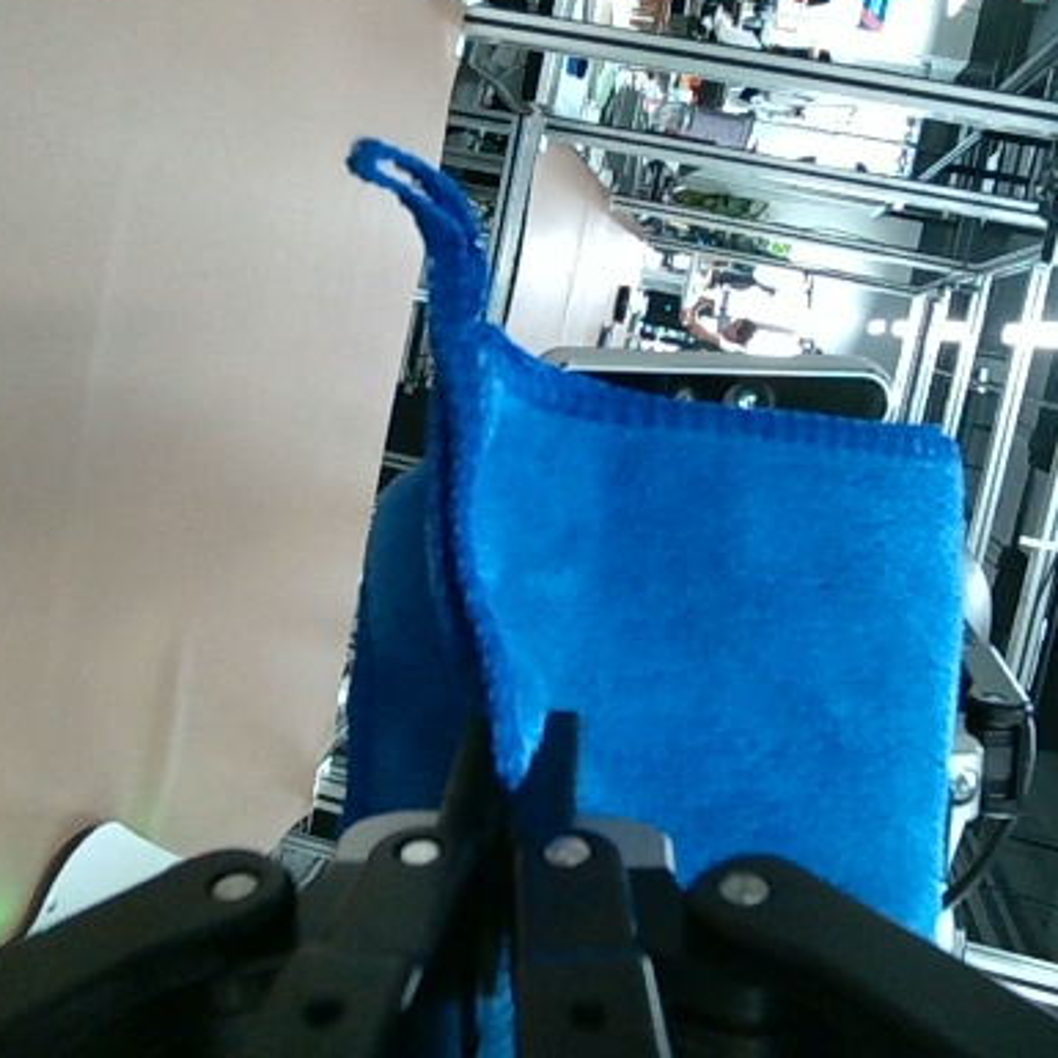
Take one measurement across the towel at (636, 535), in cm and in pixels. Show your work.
Actual span ≈ 10.2 cm
Endpoints: (375, 514), (964, 563)
Span in pixels = √((964 − 375)² + (563 − 514)²) = 591 px
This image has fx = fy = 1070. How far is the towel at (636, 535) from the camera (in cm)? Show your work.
Depth = focal length × actual span ÷ span in pixels = 1070 × 10.2 ÷ 591 = 18.5 cm
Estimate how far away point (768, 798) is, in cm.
17.3
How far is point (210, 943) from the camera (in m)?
0.105
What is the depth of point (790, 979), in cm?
9.9
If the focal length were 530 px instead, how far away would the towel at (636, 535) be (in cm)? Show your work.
Depth = focal length × actual span ÷ span in pixels = 530 × 10.2 ÷ 591 = 9.1 cm
